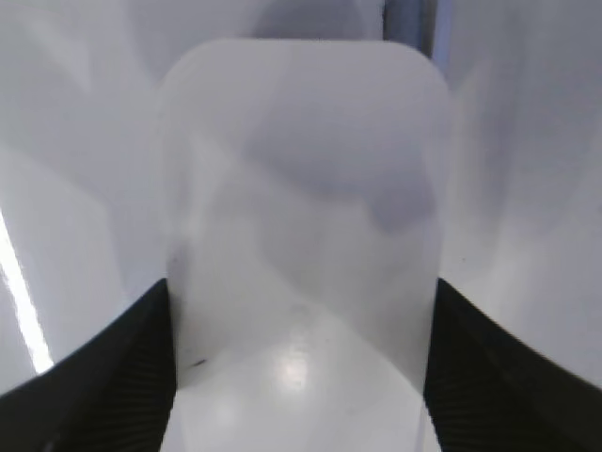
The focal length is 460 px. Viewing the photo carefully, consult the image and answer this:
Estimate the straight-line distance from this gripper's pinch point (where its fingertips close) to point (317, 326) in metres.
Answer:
0.016

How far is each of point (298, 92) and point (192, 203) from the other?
32 mm

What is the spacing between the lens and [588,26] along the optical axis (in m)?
0.155

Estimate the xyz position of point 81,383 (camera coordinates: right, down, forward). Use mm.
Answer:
(-35, 28, 73)

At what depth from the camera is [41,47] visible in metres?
0.146

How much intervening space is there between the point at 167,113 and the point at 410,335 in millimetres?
73

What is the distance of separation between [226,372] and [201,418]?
0.59 inches

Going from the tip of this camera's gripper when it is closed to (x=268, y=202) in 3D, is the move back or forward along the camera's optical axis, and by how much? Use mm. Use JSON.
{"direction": "back", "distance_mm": 23}

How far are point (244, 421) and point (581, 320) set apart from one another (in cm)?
16.7

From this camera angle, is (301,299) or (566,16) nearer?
(301,299)

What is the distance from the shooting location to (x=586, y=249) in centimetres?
19.2

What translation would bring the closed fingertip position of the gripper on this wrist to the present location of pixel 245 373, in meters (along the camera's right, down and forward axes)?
(-0.013, 0.013, -0.011)

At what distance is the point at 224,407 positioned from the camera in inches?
4.43

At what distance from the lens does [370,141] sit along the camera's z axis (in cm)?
9.6

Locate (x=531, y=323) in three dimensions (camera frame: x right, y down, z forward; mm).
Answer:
(101, 51, 206)

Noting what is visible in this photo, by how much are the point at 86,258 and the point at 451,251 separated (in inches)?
5.66

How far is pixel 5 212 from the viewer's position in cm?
16.8

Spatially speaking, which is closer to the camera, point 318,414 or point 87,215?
point 318,414

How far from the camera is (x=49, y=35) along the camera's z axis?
0.475ft

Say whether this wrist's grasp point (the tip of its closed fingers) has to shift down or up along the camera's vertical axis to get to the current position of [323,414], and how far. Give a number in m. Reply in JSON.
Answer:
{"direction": "down", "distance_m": 0.025}

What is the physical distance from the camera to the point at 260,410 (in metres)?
0.113

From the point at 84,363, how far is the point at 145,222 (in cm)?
9.8

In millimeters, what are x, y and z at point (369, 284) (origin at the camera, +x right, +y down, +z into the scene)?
(15, 17, 103)

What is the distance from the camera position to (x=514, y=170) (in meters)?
0.175

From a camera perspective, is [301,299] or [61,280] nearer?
[301,299]
